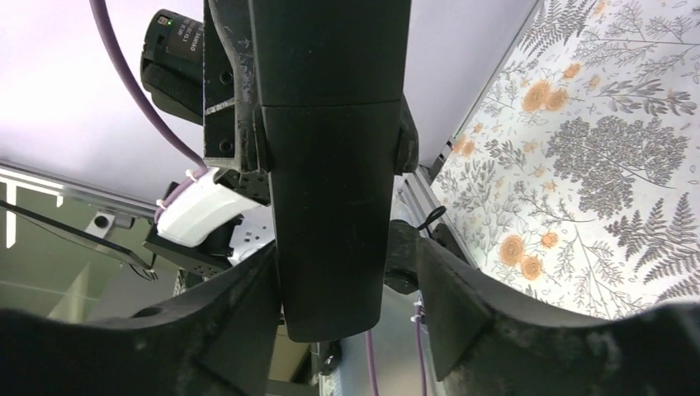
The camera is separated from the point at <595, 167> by 380 mm.
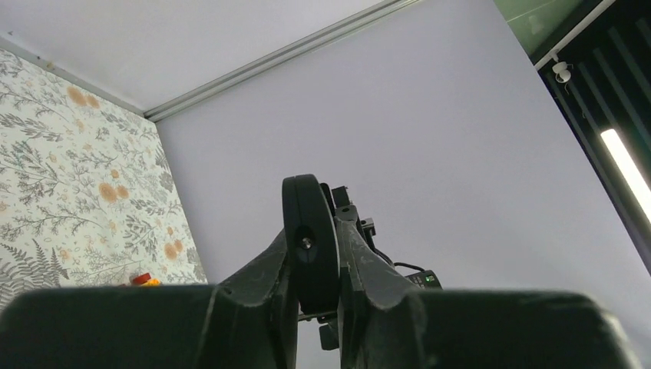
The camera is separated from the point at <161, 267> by 663 mm.
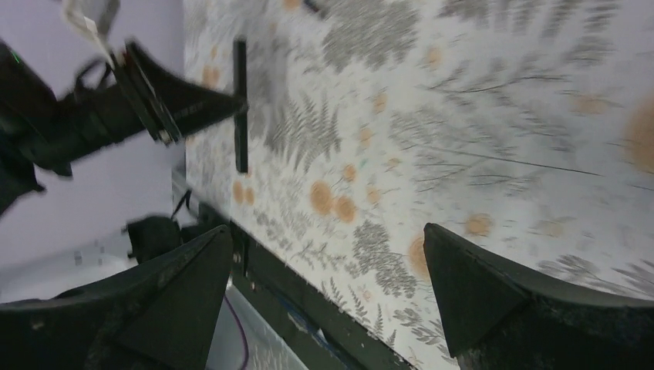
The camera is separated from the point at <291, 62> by 396 mm.
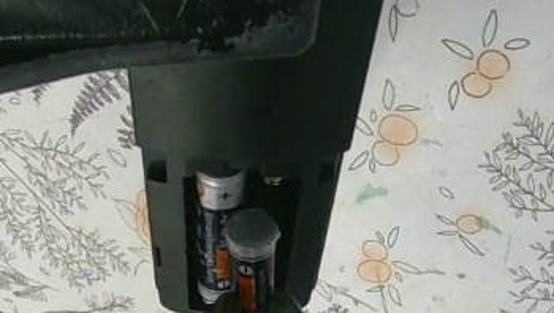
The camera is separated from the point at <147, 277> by 298 mm.
